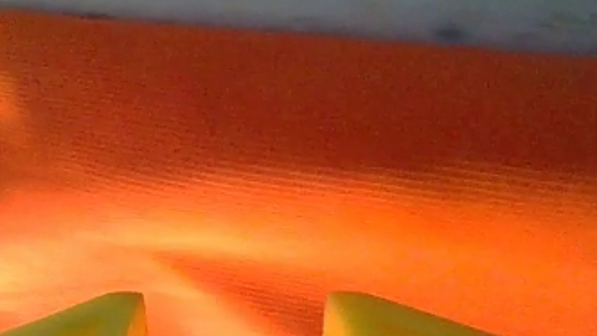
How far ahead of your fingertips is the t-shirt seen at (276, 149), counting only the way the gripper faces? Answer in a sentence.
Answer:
Projected onto the approach axis, the distance from the fingertips to the t-shirt seen at (276, 149) comes to 43 millimetres.
